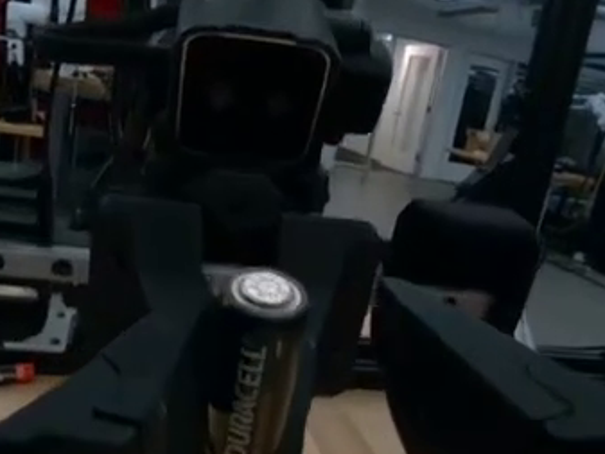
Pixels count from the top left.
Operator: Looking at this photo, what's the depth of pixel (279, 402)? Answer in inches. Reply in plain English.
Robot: The z-distance from the camera to pixel (279, 402) is 3.7 in.
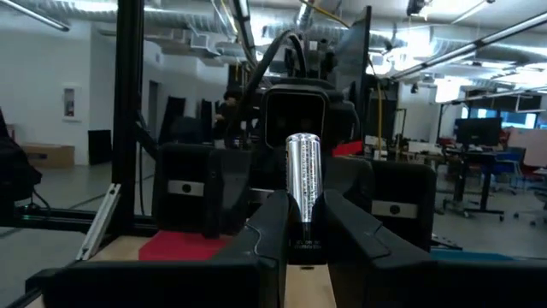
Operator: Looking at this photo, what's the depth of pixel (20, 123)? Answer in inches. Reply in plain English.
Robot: The z-distance from the camera to pixel (20, 123) is 183.6 in.
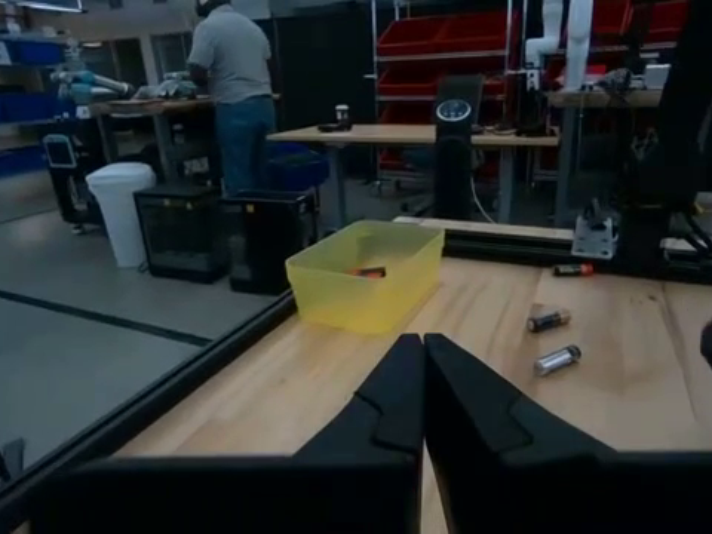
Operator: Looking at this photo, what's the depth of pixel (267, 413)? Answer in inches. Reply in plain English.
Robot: The z-distance from the camera to pixel (267, 413) is 15.0 in.
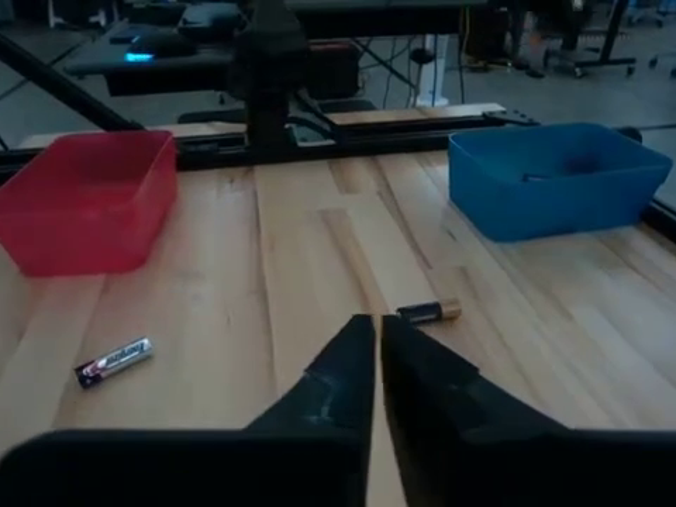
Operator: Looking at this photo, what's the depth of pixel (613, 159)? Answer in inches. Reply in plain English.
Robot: The z-distance from the camera to pixel (613, 159) is 19.5 in.
